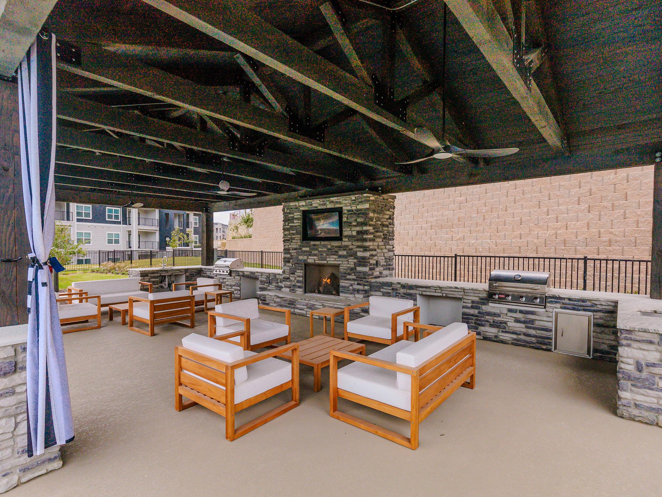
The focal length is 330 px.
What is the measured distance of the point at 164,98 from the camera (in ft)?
9.80

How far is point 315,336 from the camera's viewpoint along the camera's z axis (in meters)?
5.29

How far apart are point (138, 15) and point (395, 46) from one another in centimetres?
254

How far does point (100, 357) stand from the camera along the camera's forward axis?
4.62 m

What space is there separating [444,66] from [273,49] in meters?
1.83

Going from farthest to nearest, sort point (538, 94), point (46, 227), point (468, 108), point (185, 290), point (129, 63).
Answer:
point (185, 290) → point (468, 108) → point (538, 94) → point (129, 63) → point (46, 227)

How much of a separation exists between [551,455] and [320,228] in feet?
19.2

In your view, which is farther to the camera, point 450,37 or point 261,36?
point 450,37

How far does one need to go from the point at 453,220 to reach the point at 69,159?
8.71 metres

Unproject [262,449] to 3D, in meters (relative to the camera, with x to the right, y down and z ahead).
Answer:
(-0.54, 1.57, 2.60)

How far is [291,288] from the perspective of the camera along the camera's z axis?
816cm

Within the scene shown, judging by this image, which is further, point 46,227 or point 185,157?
point 185,157

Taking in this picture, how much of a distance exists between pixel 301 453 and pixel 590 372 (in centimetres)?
387

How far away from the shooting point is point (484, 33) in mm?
2183

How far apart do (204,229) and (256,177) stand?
16.1 feet

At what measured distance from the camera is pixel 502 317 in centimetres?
539

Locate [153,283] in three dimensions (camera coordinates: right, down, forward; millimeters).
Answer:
(-5207, 1024, 9709)

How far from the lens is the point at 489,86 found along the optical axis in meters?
4.43

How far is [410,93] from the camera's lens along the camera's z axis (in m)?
3.84

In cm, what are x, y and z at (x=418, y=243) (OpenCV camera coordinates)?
(264, -14, 1016)

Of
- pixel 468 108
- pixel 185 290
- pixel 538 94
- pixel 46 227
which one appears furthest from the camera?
pixel 185 290

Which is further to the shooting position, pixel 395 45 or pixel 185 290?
pixel 185 290

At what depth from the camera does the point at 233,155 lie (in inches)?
192
